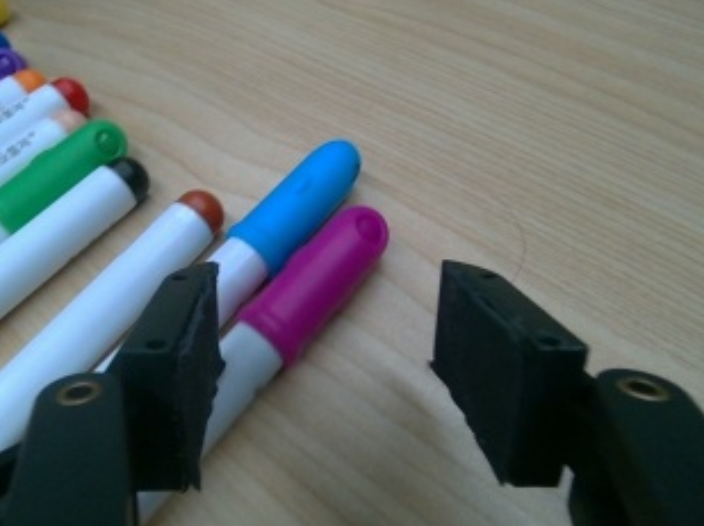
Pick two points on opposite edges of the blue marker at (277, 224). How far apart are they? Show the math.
True size ≈ 1.5 cm
Edge pixels: (259, 205), (296, 244)
Size in pixels = sqrt((296 - 259)^2 + (244 - 205)^2) = 54 px
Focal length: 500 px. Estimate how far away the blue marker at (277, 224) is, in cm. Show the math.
Depth = focal length * true size / size in pixels = 500 * 1.5 / 54 = 13.9 cm
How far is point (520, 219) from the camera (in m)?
0.14
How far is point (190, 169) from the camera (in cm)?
16.4
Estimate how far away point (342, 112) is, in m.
0.17
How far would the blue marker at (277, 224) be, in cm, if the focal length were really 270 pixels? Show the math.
Depth = focal length * true size / size in pixels = 270 * 1.5 / 54 = 7.5 cm
